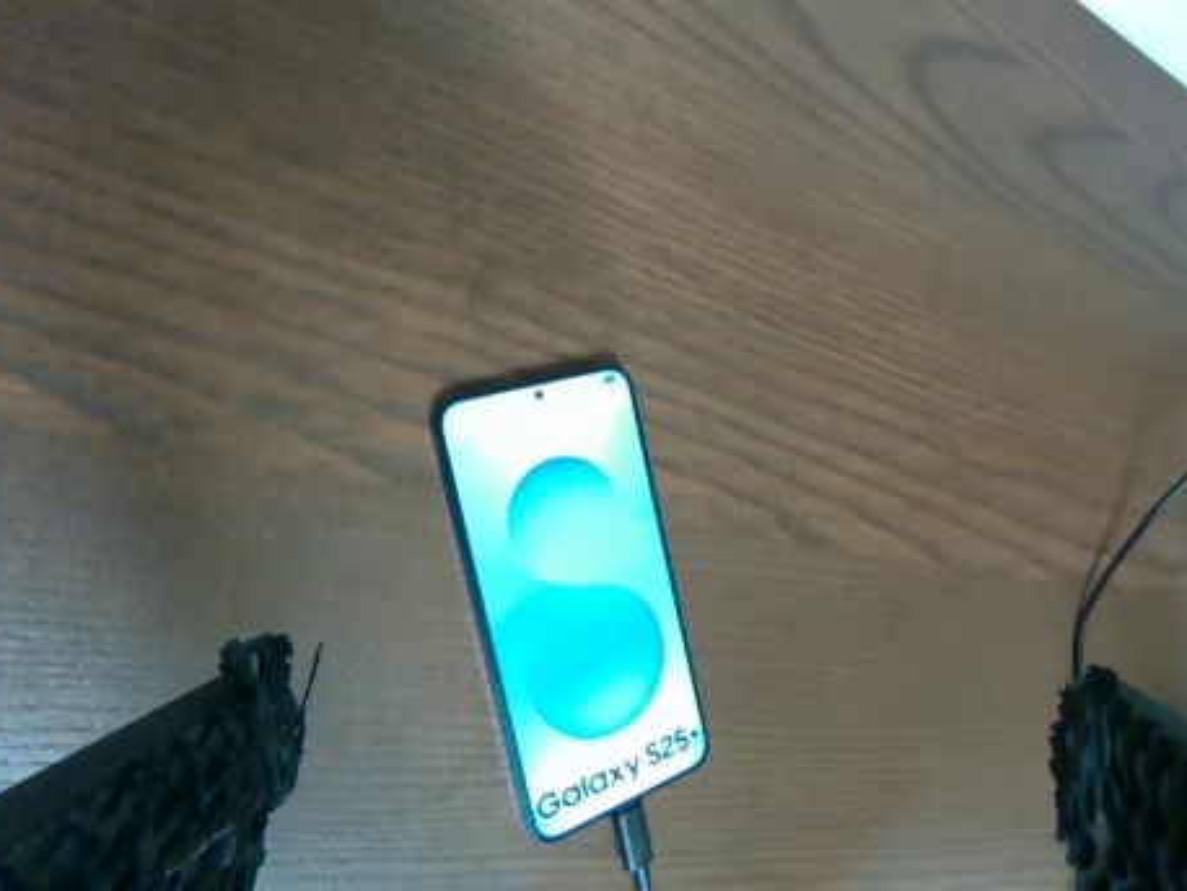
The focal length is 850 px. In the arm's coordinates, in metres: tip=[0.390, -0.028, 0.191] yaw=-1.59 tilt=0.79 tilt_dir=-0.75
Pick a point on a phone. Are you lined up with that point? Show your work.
Phone: at (542, 446)
Going straight down, the gripper lands at: (313, 588)
Gap right in the image ≈ 0.070 m
Gap up in the image ≈ 0.047 m
Image right, in the arm's axes = (cos(yaw), sin(yaw)) = (cos(-1.59), sin(-1.59)) = (-0.019, -1.000)
Image up, in the arm's axes = (-sin(yaw), cos(yaw)) = (1.000, -0.019)
Move = gap right × image right + gap up × image up = 0.070 × (-0.019, -1.000) + 0.047 × (1.000, -0.019) = (0.046, -0.071) m
Goal = tip + move = (0.390, -0.028) + (0.046, -0.071) = (0.436, -0.099) m
Distance to move = √(0.046² + (-0.071)²) = 0.085 m
Lined up (within 0.02 m)? 0.085 ≥ 0.02, so no
